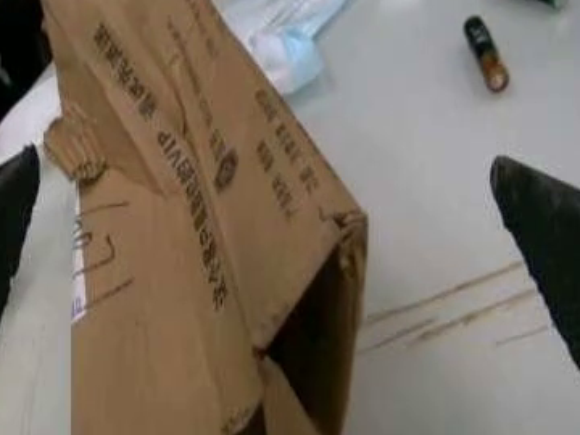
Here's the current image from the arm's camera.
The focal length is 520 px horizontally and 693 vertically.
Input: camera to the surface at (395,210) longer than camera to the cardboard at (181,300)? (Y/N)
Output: Y
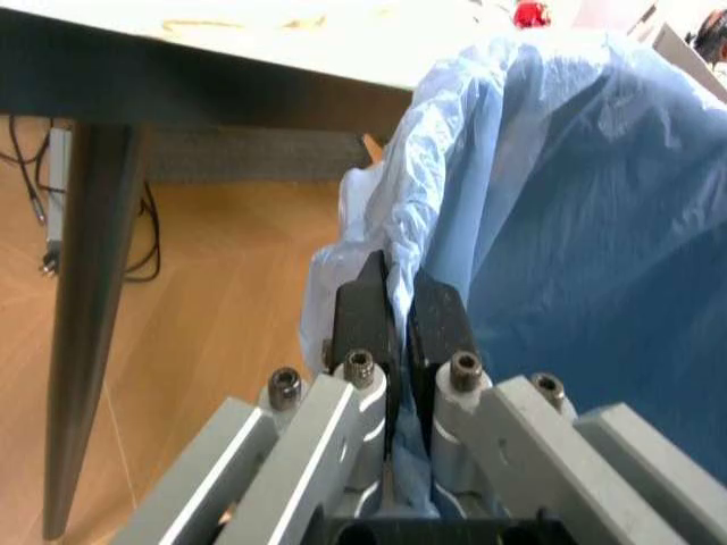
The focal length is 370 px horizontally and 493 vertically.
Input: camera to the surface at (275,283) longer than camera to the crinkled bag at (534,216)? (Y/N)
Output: Y
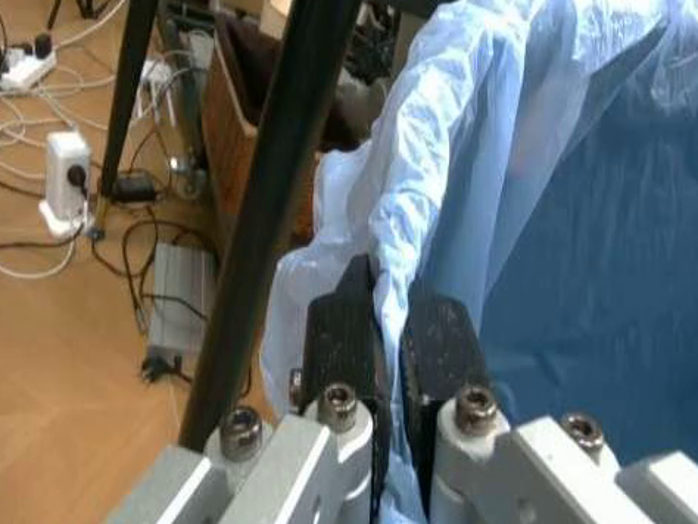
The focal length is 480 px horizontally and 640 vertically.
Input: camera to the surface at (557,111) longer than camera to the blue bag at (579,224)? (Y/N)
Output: N
